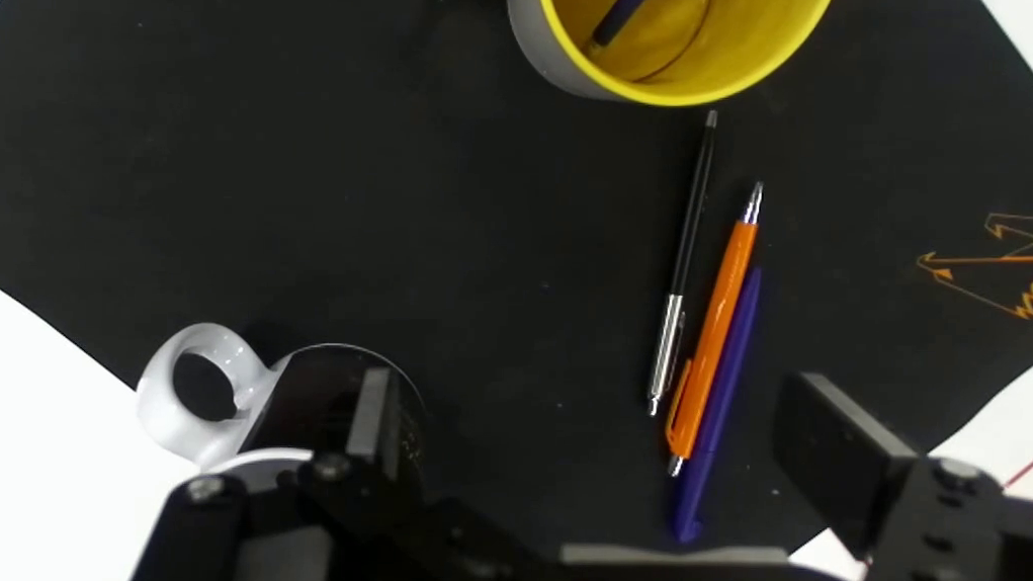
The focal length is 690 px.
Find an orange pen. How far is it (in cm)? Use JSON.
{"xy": [685, 415], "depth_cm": 31.9}
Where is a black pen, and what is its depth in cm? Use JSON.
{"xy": [672, 322], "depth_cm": 30.6}
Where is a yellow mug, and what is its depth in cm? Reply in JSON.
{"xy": [725, 18], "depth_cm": 24.4}
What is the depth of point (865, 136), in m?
0.288
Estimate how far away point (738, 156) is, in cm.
29.1
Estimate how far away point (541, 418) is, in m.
0.329
